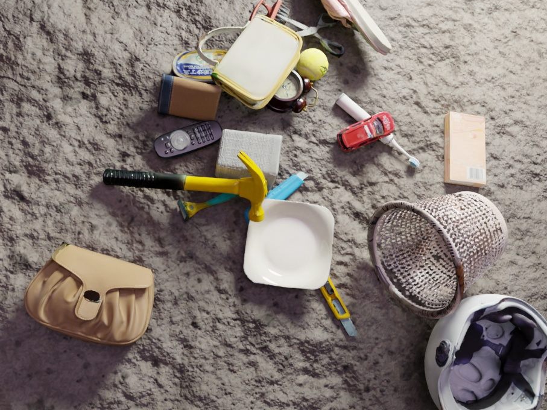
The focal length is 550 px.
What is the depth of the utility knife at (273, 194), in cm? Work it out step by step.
Edges: (245, 219), (306, 173)
Physical size parallel to the image plane: about 14.9 cm
Size in the image = sqrt((306 - 245)^2 + (219 - 173)^2) = 76 px
Depth = focal length * physical size / size in the image = 550 * 14.9 / 76 = 107.8 cm
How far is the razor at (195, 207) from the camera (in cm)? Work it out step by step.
Edges: (178, 204), (237, 195)
Physical size parallel to the image plane: about 11.3 cm
Size in the image = sqrt((237 - 178)^2 + (204 - 195)^2) = 60 px
Depth = focal length * physical size / size in the image = 550 * 11.3 / 60 = 103.6 cm
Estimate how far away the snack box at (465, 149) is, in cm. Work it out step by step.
Edges: (466, 113), (465, 185)
Physical size parallel to the image plane: about 15.6 cm
Size in the image = sqrt((466 - 465)^2 + (185 - 113)^2) = 72 px
Depth = focal length * physical size / size in the image = 550 * 15.6 / 72 = 119.2 cm
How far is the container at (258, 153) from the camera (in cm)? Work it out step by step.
Edges: (218, 151), (280, 162)
Physical size parallel to the image plane: about 11.9 cm
Size in the image = sqrt((280 - 218)^2 + (162 - 151)^2) = 63 px
Depth = focal length * physical size / size in the image = 550 * 11.9 / 63 = 103.9 cm
